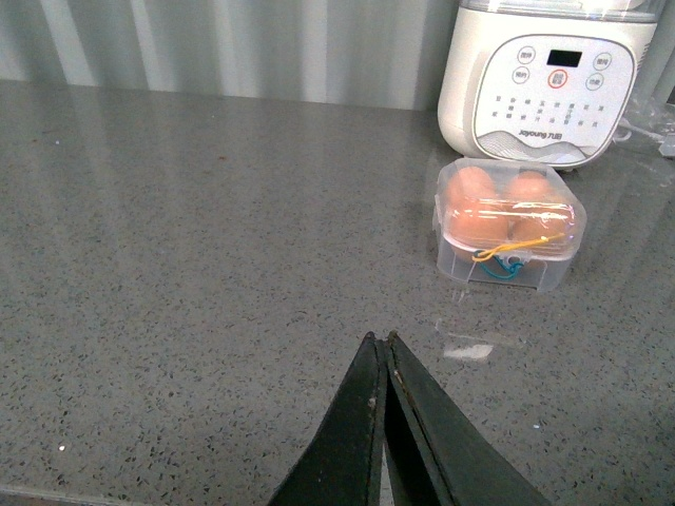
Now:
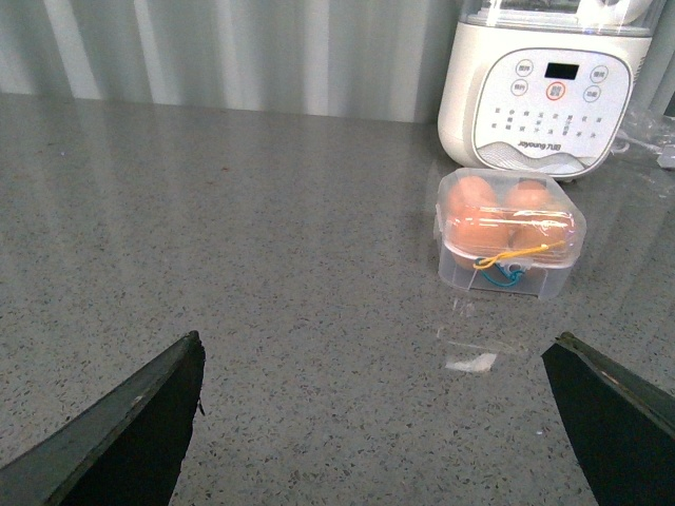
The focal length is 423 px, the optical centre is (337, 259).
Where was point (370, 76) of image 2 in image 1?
[369, 62]
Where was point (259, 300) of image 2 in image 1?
[257, 293]
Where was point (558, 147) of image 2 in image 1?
[559, 136]
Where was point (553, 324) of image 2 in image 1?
[551, 316]
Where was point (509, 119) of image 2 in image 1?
[510, 108]
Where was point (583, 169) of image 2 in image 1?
[584, 158]
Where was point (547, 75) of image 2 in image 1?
[550, 62]
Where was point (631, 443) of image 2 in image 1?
on the gripper
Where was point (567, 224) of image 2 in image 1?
[568, 216]
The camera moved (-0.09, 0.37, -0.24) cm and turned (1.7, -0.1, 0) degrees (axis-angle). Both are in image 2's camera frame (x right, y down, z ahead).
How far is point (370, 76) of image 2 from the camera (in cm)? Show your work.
In image 1: (369, 62)
Lens distortion: small
With the camera's turn undone = (369, 62) rotated by (-1.7, 0.1, 0) degrees = (369, 77)
Parallax in x = 369 - 370 = -1 px, too small to triangulate
Estimated depth ~ 72.0 cm
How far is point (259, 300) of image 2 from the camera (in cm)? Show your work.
In image 1: (257, 293)
Lens distortion: small
With the camera's turn undone = (257, 293) rotated by (-1.7, 0.1, 0) degrees = (258, 306)
Parallax in y = 306 - 300 = 6 px, too small to triangulate
Estimated depth ~ 30.7 cm
